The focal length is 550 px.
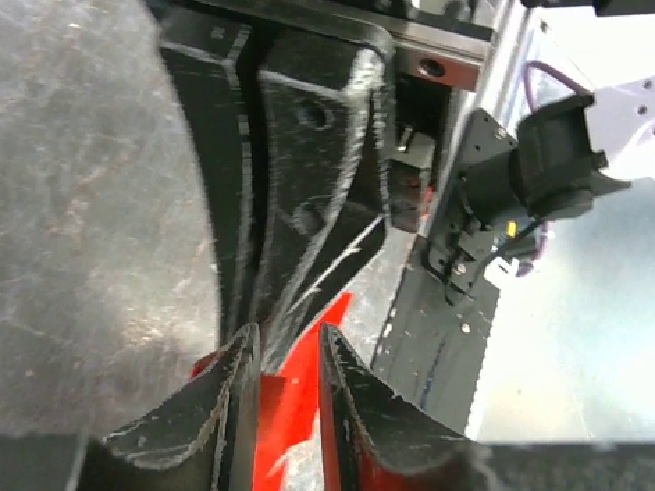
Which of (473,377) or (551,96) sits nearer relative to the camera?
(473,377)

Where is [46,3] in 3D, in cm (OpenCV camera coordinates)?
(-18.6, -16.1, 35.5)

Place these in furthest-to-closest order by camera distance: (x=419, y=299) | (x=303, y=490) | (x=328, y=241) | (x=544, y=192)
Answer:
(x=419, y=299)
(x=544, y=192)
(x=303, y=490)
(x=328, y=241)

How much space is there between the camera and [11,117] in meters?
0.326

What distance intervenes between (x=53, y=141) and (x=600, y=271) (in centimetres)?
59.4

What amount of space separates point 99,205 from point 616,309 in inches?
23.16

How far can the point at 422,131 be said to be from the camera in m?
0.155

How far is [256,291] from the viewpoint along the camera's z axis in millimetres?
156

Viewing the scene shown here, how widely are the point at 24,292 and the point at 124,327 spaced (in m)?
0.062

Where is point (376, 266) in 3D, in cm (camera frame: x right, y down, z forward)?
(4.1, 1.8, 46.5)

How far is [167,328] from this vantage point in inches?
13.86

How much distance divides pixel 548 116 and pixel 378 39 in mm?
371

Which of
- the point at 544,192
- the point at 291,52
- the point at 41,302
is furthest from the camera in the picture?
the point at 544,192

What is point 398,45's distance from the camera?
11.6 centimetres

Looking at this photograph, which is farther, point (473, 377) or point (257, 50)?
point (473, 377)

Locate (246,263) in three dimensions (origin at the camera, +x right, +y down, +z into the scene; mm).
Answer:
(-23, 5, 154)

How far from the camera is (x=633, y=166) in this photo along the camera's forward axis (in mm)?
401

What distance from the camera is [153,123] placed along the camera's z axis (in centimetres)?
37.9

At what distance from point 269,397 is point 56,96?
27.1cm

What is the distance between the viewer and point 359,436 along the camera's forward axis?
0.247 feet

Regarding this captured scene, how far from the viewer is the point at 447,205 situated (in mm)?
517

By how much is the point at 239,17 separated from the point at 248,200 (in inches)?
1.80

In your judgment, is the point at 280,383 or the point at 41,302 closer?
the point at 280,383
